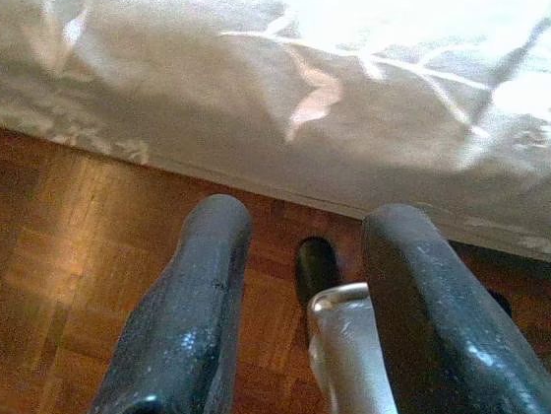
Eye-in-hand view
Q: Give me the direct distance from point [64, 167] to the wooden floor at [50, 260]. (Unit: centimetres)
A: roughly 16.7 centimetres
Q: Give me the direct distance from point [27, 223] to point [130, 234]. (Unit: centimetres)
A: roughly 18.9 centimetres
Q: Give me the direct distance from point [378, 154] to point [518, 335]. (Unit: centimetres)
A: roughly 23.6 centimetres
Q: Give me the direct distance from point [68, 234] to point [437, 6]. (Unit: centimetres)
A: roughly 66.9 centimetres
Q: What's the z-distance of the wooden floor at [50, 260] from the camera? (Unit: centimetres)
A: About 69.8 centimetres from the camera.
